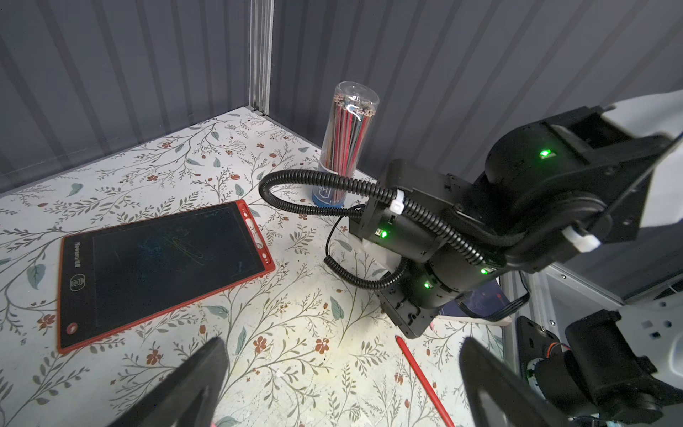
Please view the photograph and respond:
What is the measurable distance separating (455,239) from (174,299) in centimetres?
31.6

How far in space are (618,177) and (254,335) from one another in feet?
1.104

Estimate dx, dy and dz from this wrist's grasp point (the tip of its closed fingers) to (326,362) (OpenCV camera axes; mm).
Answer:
(-19, 120, 196)

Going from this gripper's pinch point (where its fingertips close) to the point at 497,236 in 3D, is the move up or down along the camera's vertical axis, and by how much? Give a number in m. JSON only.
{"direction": "up", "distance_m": 0.036}

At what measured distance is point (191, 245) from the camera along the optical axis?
0.338 metres

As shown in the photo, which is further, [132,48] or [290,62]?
[290,62]

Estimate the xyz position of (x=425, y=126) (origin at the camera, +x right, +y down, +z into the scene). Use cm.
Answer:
(18.4, -17.7, 52.3)

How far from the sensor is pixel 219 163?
466 mm

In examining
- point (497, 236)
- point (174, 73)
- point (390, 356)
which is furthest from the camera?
point (174, 73)

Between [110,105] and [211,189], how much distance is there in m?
0.204

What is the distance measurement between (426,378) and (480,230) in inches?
9.62

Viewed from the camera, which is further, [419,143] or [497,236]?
[419,143]

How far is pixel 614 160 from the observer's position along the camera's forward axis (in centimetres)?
12.2

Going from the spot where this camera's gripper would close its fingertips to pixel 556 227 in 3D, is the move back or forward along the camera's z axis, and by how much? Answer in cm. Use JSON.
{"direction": "forward", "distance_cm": 3.7}

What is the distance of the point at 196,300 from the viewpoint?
0.971 feet

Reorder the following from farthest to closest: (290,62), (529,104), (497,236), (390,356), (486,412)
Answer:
(290,62) → (529,104) → (390,356) → (497,236) → (486,412)

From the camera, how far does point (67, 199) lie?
335 millimetres

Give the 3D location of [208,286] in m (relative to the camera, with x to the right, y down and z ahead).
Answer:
(-0.171, 0.089, 0.308)

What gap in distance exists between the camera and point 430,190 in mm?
170

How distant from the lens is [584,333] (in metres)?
0.284

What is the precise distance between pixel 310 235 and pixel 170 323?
0.215 meters

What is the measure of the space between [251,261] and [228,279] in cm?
3.8

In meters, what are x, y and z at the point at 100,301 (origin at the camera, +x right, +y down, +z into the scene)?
(-0.268, 0.092, 0.267)

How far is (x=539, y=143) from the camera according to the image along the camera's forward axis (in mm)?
154

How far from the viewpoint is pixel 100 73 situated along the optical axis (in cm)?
36.8

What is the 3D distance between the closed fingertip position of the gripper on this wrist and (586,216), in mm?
140
